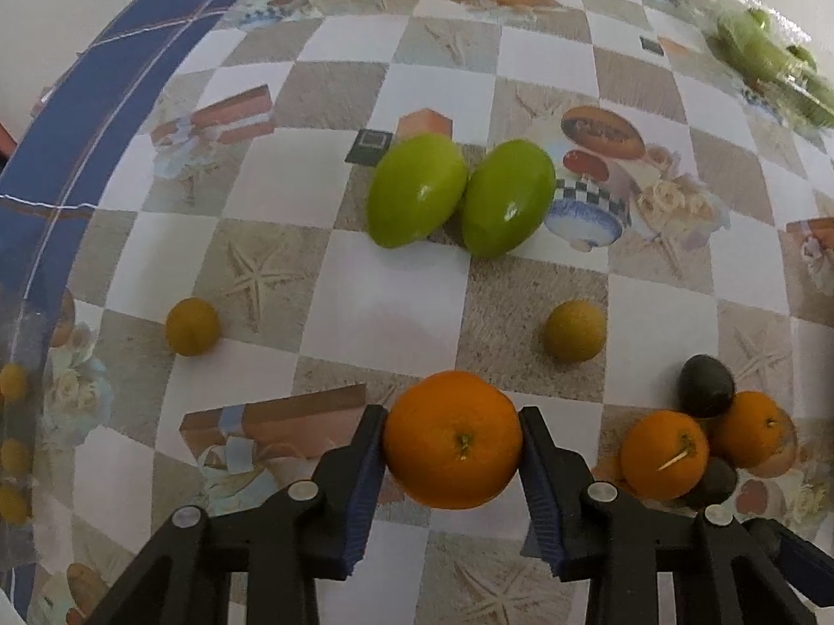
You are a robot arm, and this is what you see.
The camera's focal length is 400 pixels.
Operator: If the wrist camera rolled 180 degrees about its lens axis, on which side of the orange at (x=452, y=438) would the dark avocado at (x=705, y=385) appear, right or left?
(a) right
(b) left
Robot: (b) left
Operator: Counting sideways only, which of the yellow round fruit at (x=192, y=323) or the dark avocado sits farther from the right side of the frame?
(a) the yellow round fruit
(b) the dark avocado
Robot: (a) the yellow round fruit
Operator: Moving at the same steady speed straight from the camera, which could the gripper reach first, the dark avocado or the orange at (x=452, y=438)?
(a) the dark avocado
(b) the orange
Robot: (b) the orange
Operator: To push the yellow round fruit at (x=192, y=323) away from the orange at (x=452, y=438), which side of the yellow round fruit at (x=192, y=323) does my hand go on, left or right, from the camera's view?
(a) left
(b) right
Robot: (b) right
Operator: A robot reported the orange at (x=452, y=438) as the less distant object compared with the dark avocado. Was that report accurate?
(a) no
(b) yes
Robot: (b) yes
